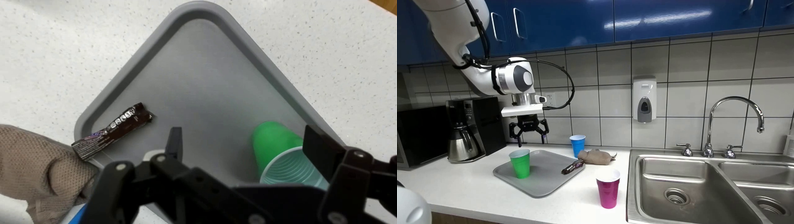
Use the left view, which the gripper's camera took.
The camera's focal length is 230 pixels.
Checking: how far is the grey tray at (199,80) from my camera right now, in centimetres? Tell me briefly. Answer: The depth is 33.1 cm.
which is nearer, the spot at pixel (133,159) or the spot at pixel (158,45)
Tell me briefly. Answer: Should be the spot at pixel (158,45).
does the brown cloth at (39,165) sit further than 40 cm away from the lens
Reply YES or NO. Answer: NO
